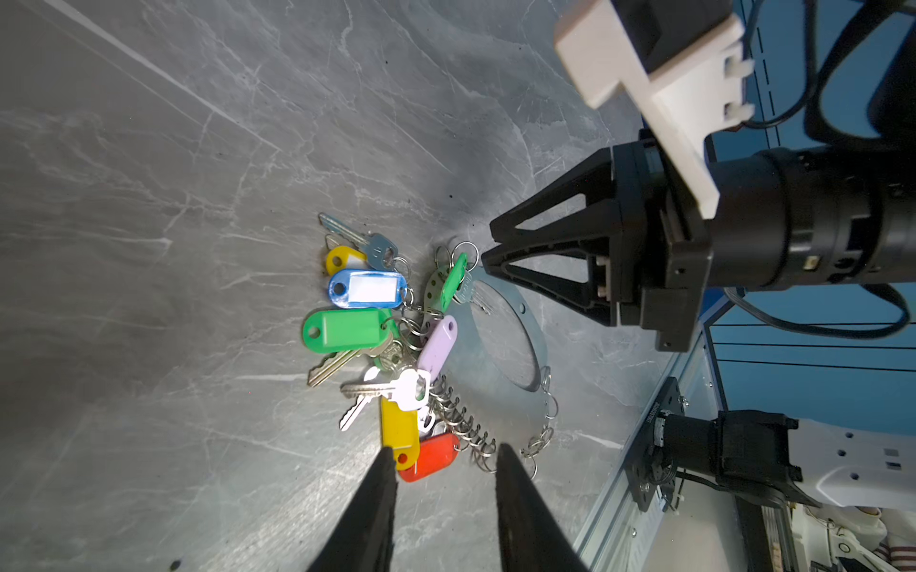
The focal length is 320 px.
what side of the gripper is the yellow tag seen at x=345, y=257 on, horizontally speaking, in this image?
Left
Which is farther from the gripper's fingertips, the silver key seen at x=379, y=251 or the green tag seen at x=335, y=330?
The silver key
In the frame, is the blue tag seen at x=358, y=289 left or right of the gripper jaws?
Left
